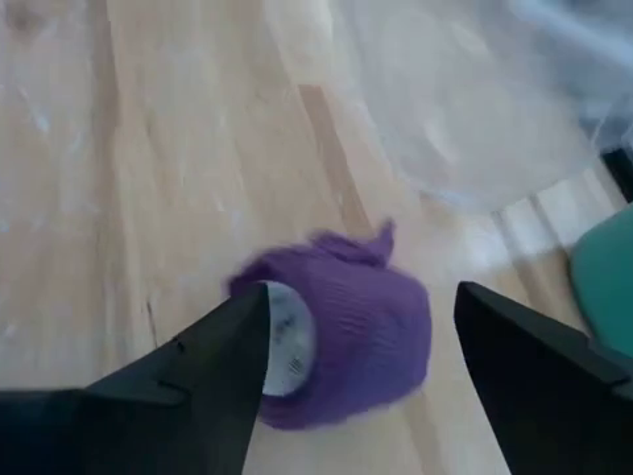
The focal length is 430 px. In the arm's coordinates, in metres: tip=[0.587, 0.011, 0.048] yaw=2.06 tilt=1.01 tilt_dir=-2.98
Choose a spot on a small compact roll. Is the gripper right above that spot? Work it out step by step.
Small compact roll: pixel (346, 339)
Where the gripper would land: (359, 314)
Error right in the picture ~ -0.003 m
Error up in the picture ~ -0.005 m
Picture right, in the arm's axes = (cos(yaw), sin(yaw)) = (cos(2.06), sin(2.06)) = (-0.470, 0.883)
Picture up, in the arm's axes = (-sin(yaw), cos(yaw)) = (-0.883, -0.470)
Move = error right * picture right + error up * picture up = -0.003 * (-0.470, 0.883) + (-0.005) * (-0.883, -0.470) = (0.006, 0.000) m
Goal = tip + move = (0.587, 0.011) + (0.006, 0.000) = (0.593, 0.011) m
Distance to move = sqrt(0.006**2 + 0.000**2) = 0.006 m
Lined up (within 0.02 m)? 0.006 < 0.02, so yes
